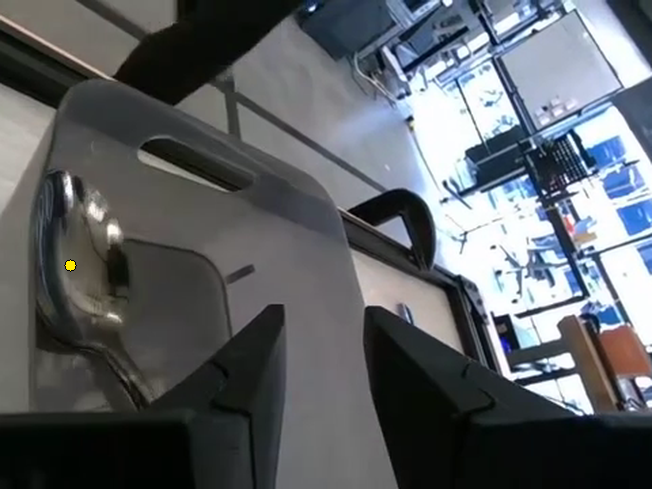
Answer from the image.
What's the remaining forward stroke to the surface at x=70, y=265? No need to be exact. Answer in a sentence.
Projected onto the approach axis, the distance from the fingertips to the surface at x=70, y=265 comes to 51 millimeters.
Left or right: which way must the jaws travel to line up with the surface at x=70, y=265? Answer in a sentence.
Relative to the end effector, the surface at x=70, y=265 falls on the left.
